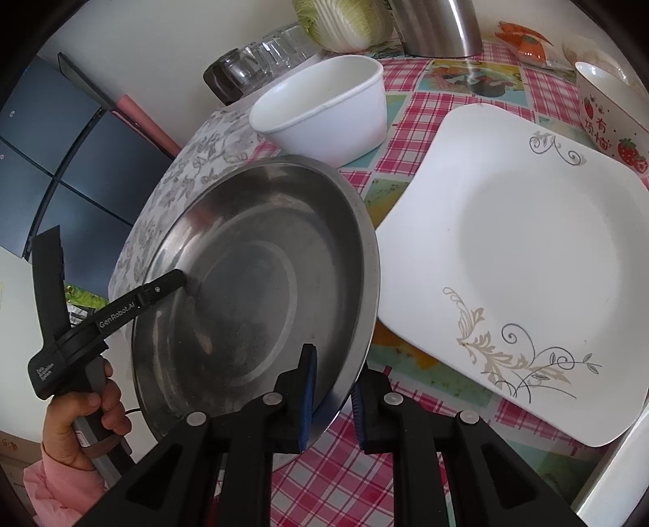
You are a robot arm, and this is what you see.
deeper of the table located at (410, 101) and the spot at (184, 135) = The spot at (184, 135)
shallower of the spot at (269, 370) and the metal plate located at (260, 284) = The spot at (269, 370)
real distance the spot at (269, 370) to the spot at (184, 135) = 1.42m
